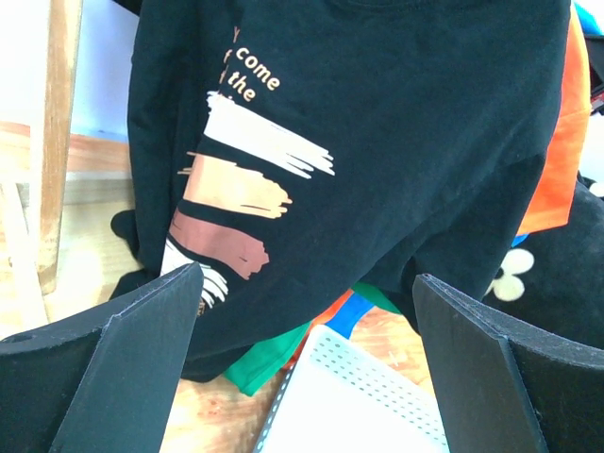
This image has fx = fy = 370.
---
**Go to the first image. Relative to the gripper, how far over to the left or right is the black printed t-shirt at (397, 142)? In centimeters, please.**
5.8 cm right, more or less.

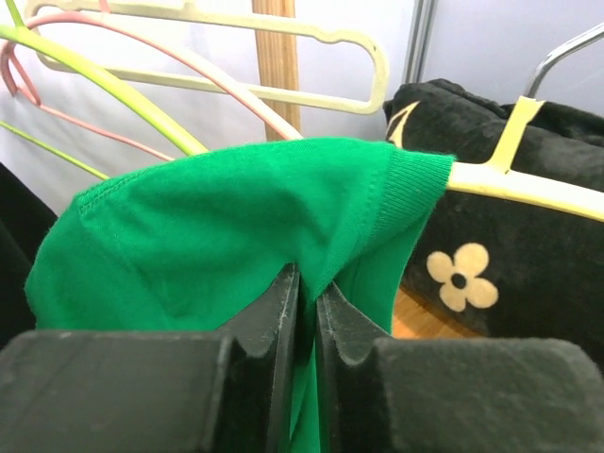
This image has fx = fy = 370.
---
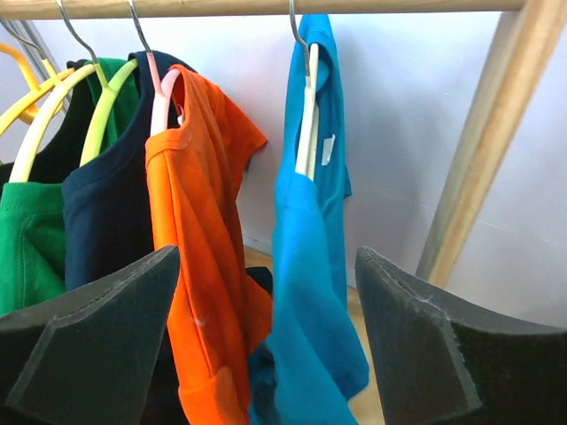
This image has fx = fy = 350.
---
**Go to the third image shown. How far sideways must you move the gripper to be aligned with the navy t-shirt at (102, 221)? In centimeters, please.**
Should be 11.0 cm left.

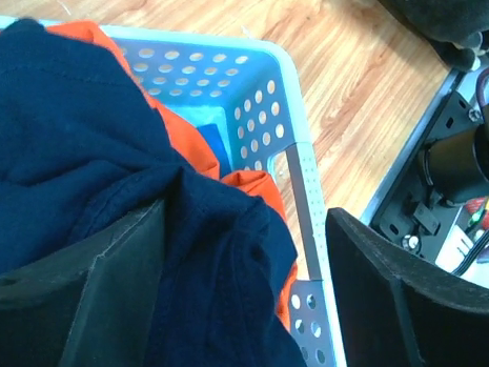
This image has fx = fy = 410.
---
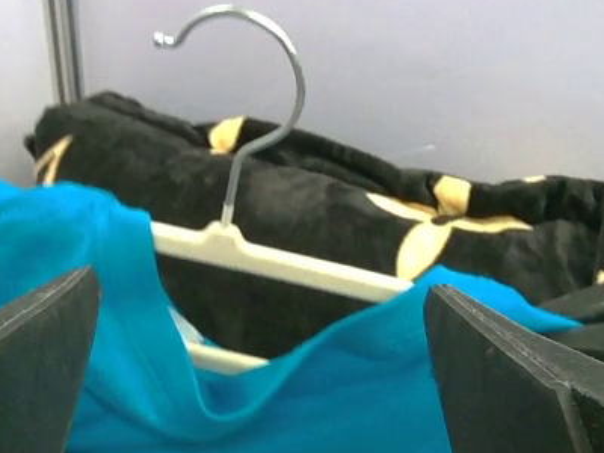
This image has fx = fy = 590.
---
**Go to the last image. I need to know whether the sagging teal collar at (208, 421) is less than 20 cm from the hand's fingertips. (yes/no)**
yes

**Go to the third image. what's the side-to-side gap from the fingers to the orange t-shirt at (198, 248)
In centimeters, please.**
It comes to 4.6 cm left.

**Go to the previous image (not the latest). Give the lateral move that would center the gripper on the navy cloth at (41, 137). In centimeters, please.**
I'd say 6.4 cm left.

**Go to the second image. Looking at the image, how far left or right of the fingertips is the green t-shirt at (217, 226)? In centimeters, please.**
For the green t-shirt at (217, 226): 3.3 cm left.

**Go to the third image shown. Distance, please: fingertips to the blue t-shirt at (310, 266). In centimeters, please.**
Distance is 4.3 cm.

